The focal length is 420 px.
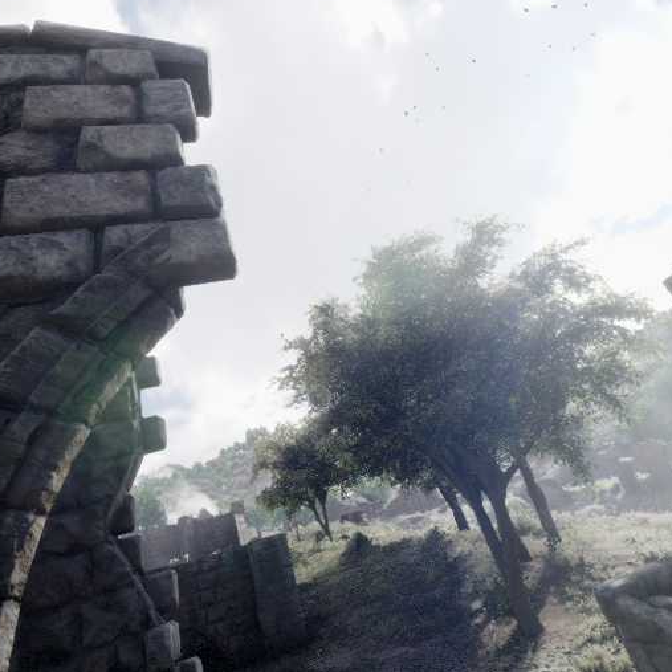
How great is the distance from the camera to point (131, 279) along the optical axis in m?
1.99

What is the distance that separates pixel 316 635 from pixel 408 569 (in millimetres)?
4036

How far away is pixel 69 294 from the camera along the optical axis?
194 centimetres

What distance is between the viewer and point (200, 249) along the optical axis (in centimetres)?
214

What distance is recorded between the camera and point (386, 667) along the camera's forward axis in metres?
10.4

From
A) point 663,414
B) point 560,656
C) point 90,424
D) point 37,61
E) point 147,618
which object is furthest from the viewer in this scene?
point 663,414

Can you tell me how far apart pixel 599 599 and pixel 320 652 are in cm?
958

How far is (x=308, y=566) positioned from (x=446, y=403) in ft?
61.6

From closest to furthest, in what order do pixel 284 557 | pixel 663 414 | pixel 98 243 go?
1. pixel 98 243
2. pixel 284 557
3. pixel 663 414

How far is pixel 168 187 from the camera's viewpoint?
90.3 inches

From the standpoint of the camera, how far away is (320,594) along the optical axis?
17.6 meters

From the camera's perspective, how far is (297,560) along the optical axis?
1028 inches

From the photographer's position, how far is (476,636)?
1061 cm

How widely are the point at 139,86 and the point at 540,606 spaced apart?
537 inches

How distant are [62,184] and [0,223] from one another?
0.37 meters

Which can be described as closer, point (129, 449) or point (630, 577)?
point (129, 449)

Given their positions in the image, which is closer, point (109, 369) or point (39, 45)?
point (109, 369)

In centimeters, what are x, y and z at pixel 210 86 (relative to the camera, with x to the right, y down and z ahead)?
(-101, -200, 326)

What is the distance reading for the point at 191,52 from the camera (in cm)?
304

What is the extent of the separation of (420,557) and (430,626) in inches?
223

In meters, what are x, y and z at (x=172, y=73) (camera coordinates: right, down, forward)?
(-1.23, -1.98, 3.05)

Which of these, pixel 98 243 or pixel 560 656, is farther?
pixel 560 656

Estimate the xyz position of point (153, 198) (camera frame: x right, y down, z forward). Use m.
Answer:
(-1.03, -0.78, 2.31)
